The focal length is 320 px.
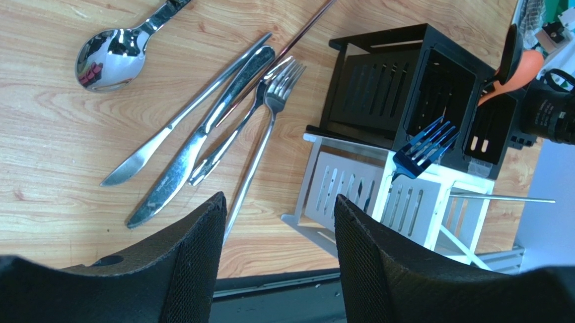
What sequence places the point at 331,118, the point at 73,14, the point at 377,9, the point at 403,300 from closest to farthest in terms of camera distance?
the point at 403,300, the point at 73,14, the point at 331,118, the point at 377,9

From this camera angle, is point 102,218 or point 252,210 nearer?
point 102,218

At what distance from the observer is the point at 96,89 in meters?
0.24

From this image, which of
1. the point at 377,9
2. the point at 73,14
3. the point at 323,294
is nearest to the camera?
the point at 73,14

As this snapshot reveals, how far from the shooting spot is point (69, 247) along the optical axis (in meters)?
0.28

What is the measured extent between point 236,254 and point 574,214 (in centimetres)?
74.3

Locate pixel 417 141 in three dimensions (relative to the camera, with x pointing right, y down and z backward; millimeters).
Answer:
(112, -17, -281)

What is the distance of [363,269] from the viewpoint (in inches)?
3.72

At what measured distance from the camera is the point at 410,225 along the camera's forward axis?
0.34 m

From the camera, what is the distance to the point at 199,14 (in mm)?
293

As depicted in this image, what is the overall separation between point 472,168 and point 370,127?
0.13 metres

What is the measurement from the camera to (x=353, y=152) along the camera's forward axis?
1.108 ft

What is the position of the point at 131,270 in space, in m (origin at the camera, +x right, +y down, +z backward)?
(-0.031, 0.021, -0.062)

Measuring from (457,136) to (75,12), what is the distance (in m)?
0.35

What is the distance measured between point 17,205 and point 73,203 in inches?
1.52

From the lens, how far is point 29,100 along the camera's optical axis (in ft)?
0.79

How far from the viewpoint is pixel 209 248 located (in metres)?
0.11

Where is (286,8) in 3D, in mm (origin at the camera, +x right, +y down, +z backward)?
(-2, -161, -336)

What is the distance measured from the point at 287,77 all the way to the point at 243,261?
8.47 inches

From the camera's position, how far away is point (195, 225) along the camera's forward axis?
0.10m

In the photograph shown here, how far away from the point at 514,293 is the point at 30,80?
0.31 metres

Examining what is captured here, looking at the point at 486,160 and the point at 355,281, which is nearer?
the point at 355,281

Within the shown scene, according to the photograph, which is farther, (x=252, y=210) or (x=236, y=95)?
(x=252, y=210)
